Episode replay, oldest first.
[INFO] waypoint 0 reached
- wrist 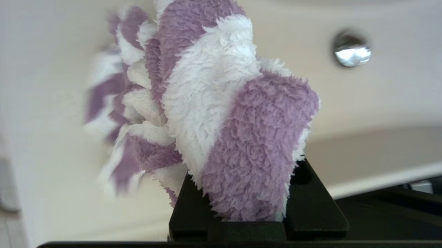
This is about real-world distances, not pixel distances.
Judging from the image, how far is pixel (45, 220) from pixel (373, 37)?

about 0.604 meters

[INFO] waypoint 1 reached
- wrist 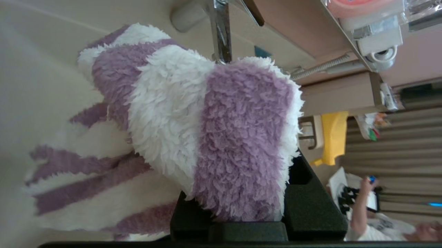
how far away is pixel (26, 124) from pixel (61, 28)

about 0.159 meters

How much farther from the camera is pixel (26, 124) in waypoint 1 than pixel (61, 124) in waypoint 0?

0.069 meters

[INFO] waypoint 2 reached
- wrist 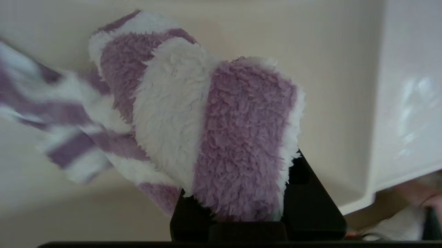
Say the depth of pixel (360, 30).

about 0.301 meters

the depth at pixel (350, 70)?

about 0.318 meters

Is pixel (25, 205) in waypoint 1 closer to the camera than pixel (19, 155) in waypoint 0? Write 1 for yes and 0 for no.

0

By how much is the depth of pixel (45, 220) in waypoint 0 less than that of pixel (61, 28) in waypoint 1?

0.072 meters

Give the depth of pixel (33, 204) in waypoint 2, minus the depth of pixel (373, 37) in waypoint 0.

-0.167 meters

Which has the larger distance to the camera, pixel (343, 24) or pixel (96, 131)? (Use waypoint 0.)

pixel (343, 24)

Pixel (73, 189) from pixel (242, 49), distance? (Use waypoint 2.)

about 0.288 meters

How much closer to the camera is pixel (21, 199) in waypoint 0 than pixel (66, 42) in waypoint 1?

0.103 meters

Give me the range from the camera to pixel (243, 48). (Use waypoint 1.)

about 0.663 meters

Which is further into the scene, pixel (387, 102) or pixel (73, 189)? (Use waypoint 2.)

pixel (387, 102)

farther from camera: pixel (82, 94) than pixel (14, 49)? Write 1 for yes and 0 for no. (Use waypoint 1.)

1

